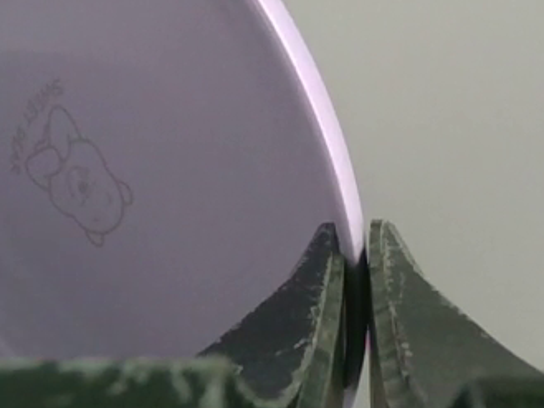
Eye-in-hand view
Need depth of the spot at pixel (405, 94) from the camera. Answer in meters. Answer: 0.432 m
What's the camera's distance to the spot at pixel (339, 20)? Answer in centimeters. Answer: 45.4 cm
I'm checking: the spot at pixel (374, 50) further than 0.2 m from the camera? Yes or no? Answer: yes
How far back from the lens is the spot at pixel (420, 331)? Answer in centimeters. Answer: 8.8 cm
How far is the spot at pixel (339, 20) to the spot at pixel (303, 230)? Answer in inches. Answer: 12.6 in
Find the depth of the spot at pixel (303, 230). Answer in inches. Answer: 6.3 in
